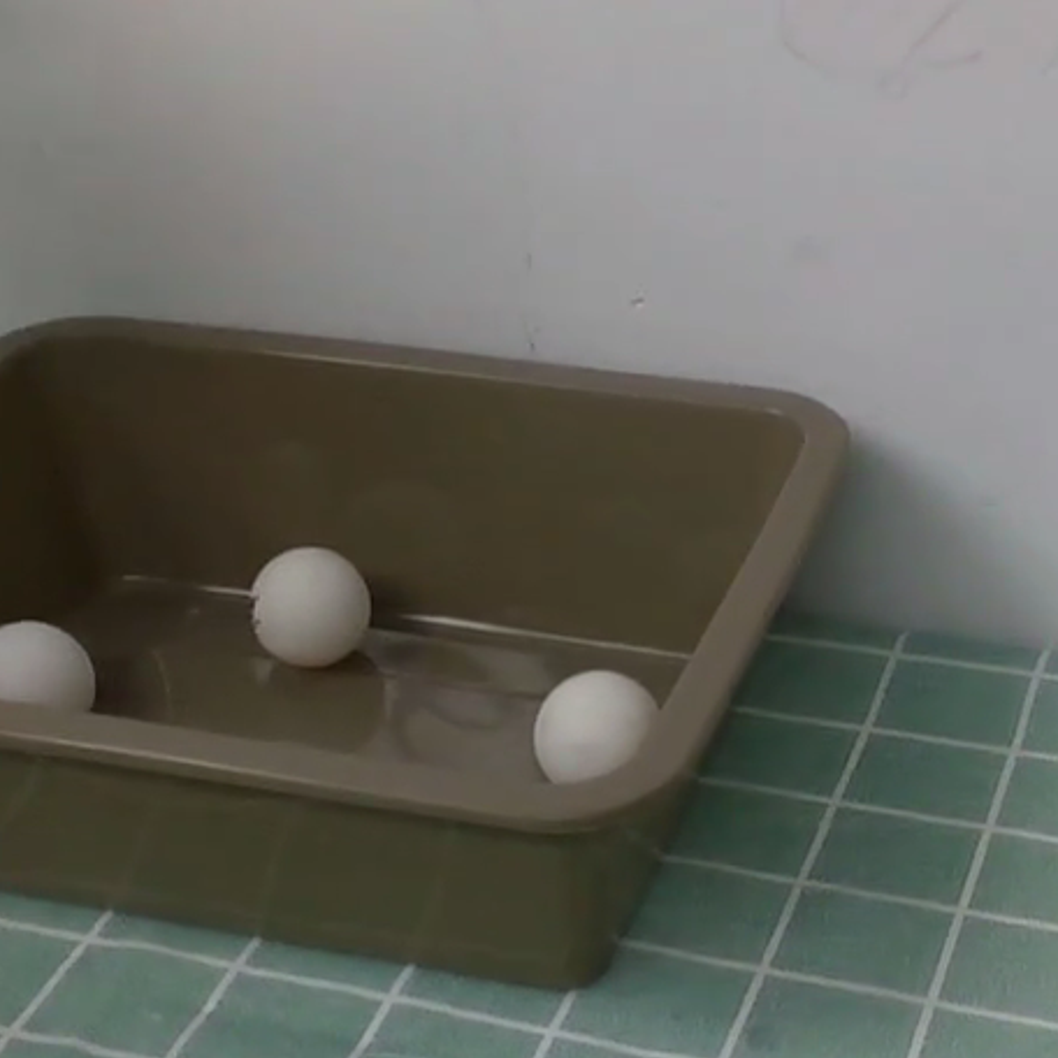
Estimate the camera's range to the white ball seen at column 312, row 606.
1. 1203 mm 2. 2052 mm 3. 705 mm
3.

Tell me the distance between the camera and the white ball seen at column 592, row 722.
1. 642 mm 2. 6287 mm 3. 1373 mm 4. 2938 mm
1.

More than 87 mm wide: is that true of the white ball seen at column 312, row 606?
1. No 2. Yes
1.

